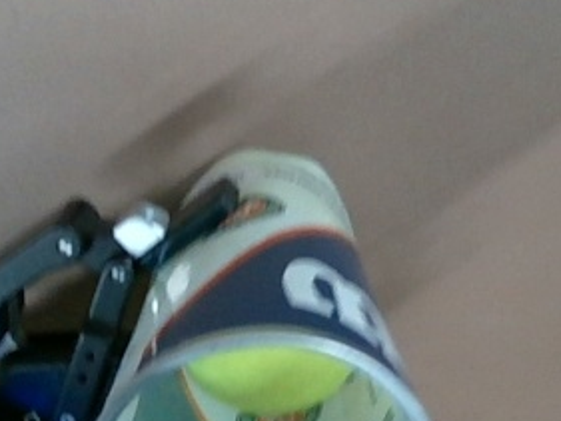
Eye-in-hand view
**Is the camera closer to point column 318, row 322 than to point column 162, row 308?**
yes

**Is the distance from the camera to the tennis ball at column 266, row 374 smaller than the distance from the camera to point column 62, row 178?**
yes

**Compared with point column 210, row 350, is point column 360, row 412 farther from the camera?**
yes

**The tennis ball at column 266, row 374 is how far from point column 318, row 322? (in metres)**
The distance separating point column 318, row 322 and the tennis ball at column 266, row 374 is roughly 0.045 metres.

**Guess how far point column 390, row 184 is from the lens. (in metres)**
Looking through the camera, point column 390, row 184 is about 0.363 metres away.

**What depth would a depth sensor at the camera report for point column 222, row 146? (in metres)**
In this image, the depth of point column 222, row 146 is roughly 0.349 metres.

